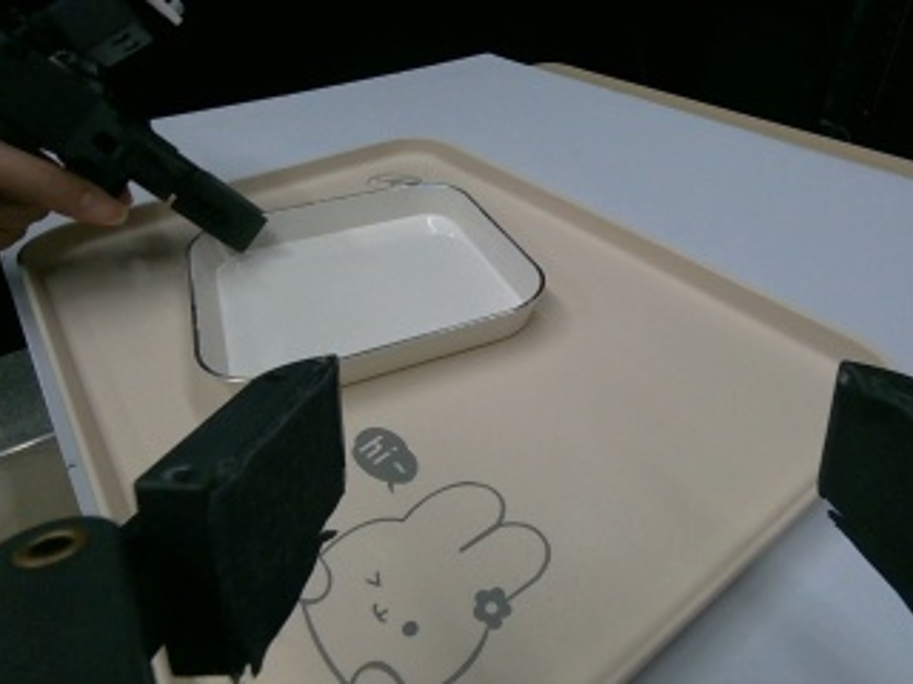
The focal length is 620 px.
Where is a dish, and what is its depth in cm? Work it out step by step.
Position in the image: (358, 280)
Opposite edges: (195, 323), (521, 251)
Apparent span = sqrt((521 - 195)^2 + (323 - 251)^2) = 334 px
Actual span: about 15.8 cm
Depth = focal length * actual span / apparent span = 620 * 15.8 / 334 = 29.3 cm
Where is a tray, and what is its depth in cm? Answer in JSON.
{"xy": [660, 397], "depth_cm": 24.8}
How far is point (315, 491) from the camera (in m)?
0.086
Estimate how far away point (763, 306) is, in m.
0.284
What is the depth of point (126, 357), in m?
0.276
